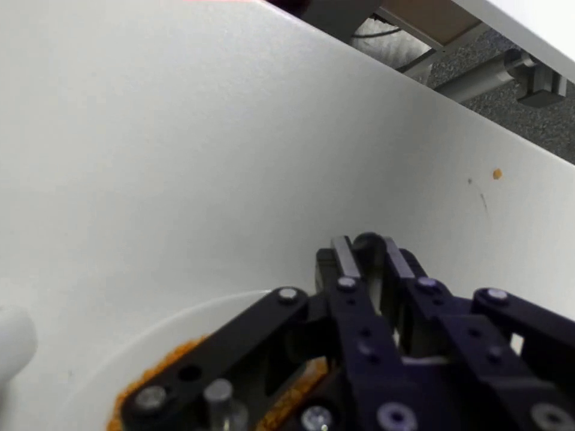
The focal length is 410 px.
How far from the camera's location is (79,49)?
0.525 ft

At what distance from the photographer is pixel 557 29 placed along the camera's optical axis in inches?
18.39

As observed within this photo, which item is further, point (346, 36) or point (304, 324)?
point (346, 36)

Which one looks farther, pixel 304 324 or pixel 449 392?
pixel 304 324

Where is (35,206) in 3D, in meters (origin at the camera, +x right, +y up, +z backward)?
(-0.094, 0.003, -0.152)

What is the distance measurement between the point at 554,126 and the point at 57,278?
1.771 m

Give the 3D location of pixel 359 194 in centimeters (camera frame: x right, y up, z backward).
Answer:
(3.5, 1.0, -19.8)

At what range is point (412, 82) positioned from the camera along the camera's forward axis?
212mm

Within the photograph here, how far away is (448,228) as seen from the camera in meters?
0.213

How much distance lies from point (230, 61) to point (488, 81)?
506mm

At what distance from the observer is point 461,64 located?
123.0 centimetres

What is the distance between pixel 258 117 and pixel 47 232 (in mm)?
97

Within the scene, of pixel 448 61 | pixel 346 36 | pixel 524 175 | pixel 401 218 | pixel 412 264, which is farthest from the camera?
pixel 448 61

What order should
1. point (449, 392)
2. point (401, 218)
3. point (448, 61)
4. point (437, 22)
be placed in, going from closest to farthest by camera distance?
point (449, 392) < point (401, 218) < point (437, 22) < point (448, 61)

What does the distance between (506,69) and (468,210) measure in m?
0.416

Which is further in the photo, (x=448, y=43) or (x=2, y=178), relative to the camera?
(x=448, y=43)

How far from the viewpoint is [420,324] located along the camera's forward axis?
0.114 meters

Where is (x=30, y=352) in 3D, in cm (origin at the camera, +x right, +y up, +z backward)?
(-7.2, -3.9, -11.5)

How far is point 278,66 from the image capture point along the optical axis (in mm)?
188

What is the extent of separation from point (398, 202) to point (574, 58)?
1.385 feet

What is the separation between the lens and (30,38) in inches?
6.09

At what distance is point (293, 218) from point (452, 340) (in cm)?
10.2

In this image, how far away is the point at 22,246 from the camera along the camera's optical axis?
150mm
